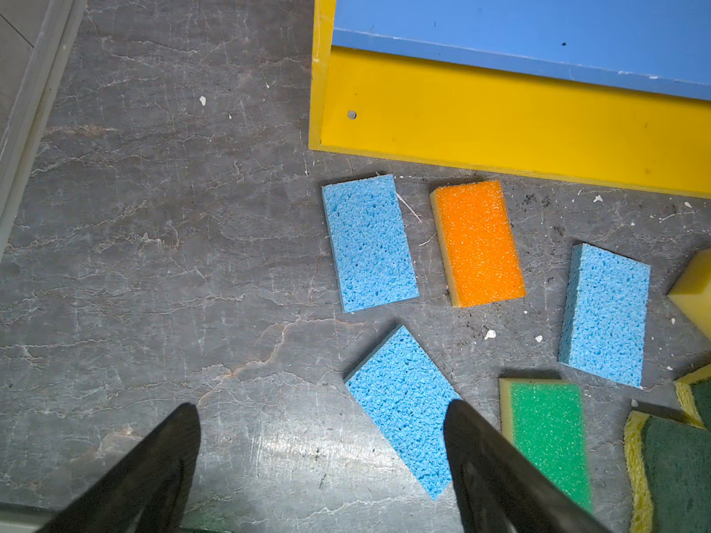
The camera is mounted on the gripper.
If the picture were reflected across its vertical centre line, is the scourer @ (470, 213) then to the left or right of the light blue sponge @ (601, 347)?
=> right
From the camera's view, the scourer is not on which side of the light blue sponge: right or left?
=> right
